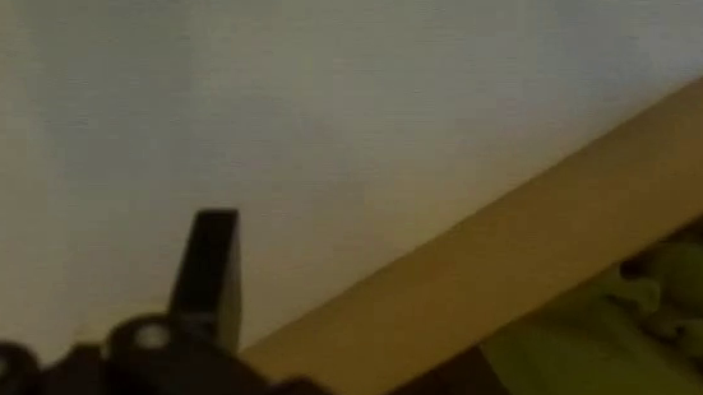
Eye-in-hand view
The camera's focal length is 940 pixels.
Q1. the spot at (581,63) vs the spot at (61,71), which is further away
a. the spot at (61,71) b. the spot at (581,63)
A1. a

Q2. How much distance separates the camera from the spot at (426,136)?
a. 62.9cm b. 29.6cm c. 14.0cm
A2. a

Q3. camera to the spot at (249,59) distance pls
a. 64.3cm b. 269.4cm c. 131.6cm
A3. a

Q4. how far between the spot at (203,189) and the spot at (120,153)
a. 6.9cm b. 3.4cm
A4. a

